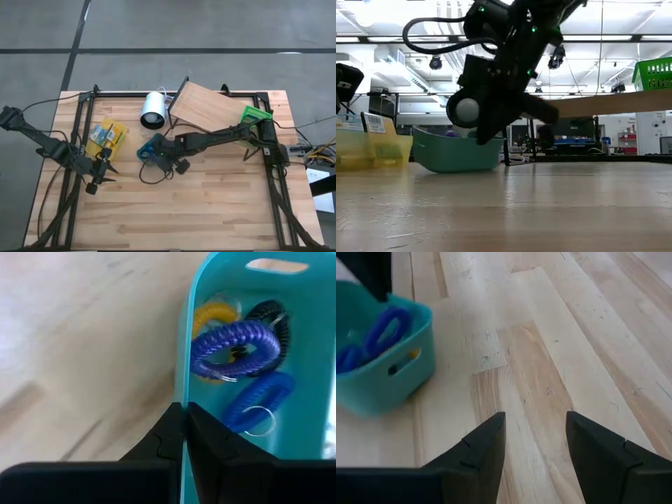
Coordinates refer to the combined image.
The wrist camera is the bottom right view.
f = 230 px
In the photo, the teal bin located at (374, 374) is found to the left of the gripper.
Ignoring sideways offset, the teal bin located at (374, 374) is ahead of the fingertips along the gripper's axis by 5 centimetres.
